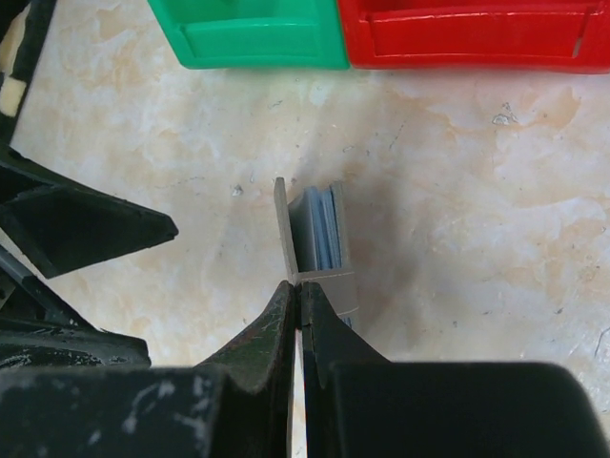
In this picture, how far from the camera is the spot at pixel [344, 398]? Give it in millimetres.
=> 32 mm
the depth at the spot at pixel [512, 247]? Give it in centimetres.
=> 21 cm
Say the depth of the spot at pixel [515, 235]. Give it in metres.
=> 0.21 m
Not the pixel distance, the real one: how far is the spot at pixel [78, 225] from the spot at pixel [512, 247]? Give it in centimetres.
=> 22 cm
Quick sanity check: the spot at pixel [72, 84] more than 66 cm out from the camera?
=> No
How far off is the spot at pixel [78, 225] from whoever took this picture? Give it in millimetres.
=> 209 mm
